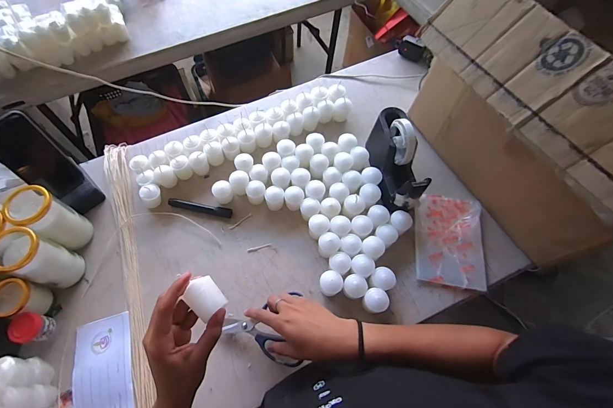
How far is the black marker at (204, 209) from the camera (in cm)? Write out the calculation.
Opposite edges: (167, 202), (232, 214)
Physical size across the line of sight ≈ 13.4 cm
Size in pixels = √((232 − 167)² + (214 − 202)²) = 66 px
Focal length ≈ 310 px
Depth = focal length × physical size / size in pixels = 310 × 13.4 / 66 = 62.9 cm
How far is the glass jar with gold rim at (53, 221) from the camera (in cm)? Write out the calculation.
Opposite edges: (11, 193), (90, 241)
Physical size across the line of sight ≈ 16.6 cm
Size in pixels = √((90 − 11)² + (241 − 193)²) = 92 px
Depth = focal length × physical size / size in pixels = 310 × 16.6 / 92 = 55.9 cm
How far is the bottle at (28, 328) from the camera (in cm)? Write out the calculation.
Opposite edges: (7, 328), (55, 327)
Physical size across the line of sight ≈ 7.8 cm
Size in pixels = √((55 − 7)² + (328 − 327)²) = 48 px
Depth = focal length × physical size / size in pixels = 310 × 7.8 / 48 = 50.4 cm
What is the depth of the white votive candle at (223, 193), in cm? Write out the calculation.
Opposite edges: (222, 180), (222, 204)
Physical size across the line of sight ≈ 5.1 cm
Size in pixels = 204 − 180 = 24 px
Depth = focal length × physical size / size in pixels = 310 × 5.1 / 24 = 65.9 cm
